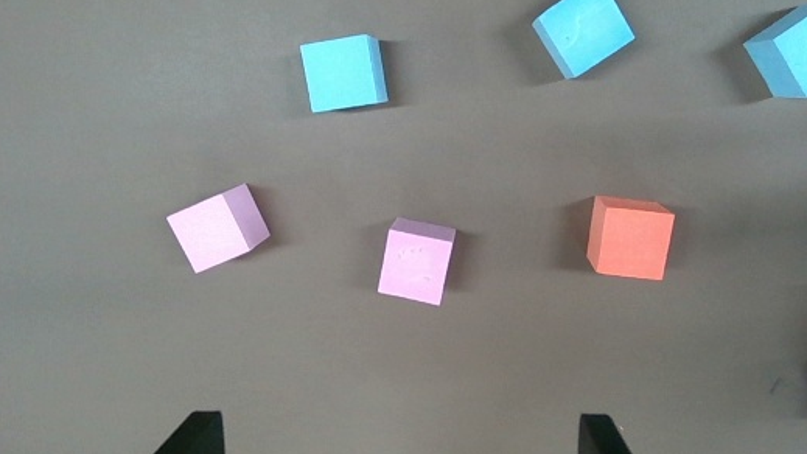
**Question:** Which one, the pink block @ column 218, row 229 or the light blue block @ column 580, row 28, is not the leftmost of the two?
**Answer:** the light blue block

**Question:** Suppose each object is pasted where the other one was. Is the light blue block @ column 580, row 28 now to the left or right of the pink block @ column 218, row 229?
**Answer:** left

